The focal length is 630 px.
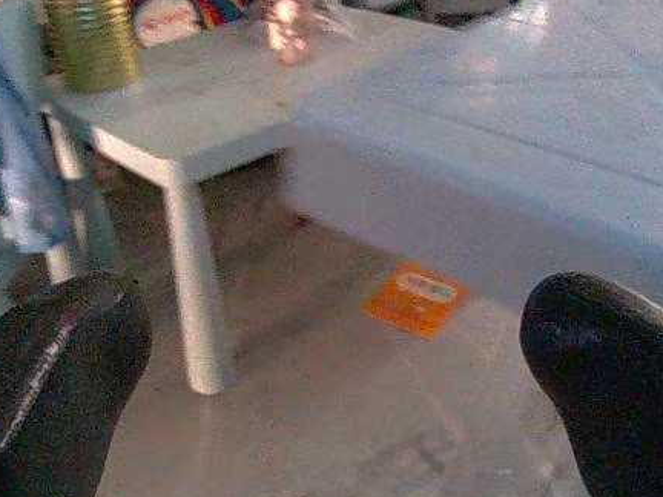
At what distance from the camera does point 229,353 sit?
3.515 feet

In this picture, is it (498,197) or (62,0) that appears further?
(62,0)

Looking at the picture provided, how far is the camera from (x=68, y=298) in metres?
0.080

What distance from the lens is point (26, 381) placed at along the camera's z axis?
6.5 cm

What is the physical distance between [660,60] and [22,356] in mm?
322

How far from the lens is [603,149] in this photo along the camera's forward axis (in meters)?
0.225

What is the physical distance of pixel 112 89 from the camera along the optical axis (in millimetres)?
1033

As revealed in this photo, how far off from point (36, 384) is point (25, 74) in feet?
3.427

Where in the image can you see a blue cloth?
(8,132)

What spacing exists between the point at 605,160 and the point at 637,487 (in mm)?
163

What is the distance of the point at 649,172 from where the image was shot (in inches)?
8.37

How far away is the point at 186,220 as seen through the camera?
33.78 inches

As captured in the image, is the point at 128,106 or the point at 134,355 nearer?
the point at 134,355

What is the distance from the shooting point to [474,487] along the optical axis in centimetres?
95.8

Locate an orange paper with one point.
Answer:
(416, 298)

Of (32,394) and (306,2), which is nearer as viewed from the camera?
(32,394)

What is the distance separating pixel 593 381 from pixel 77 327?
0.223ft

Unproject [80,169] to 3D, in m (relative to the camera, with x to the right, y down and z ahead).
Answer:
(-0.448, -0.141, 1.101)

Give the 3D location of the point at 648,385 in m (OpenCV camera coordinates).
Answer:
(0.037, 0.016, 0.075)
